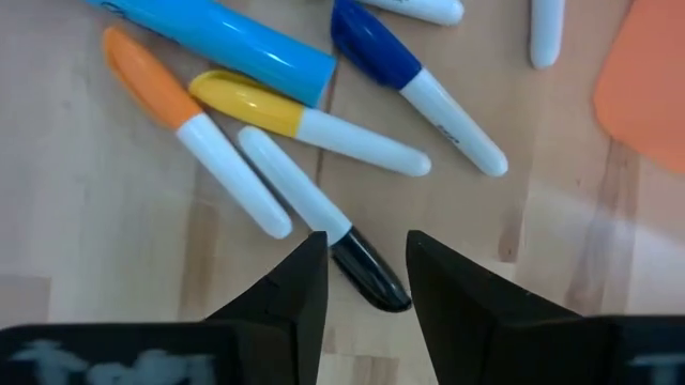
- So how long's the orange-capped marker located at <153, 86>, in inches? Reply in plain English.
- Taking its longest dimension, the orange-capped marker located at <153, 86> measures about 3.4 inches.
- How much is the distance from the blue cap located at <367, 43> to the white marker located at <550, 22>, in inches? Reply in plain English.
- Straight-line distance, the blue cap located at <367, 43> to the white marker located at <550, 22>: 2.9 inches.
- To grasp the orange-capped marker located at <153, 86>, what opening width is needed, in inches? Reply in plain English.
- The physical width of the orange-capped marker located at <153, 86> comes out to 0.5 inches.
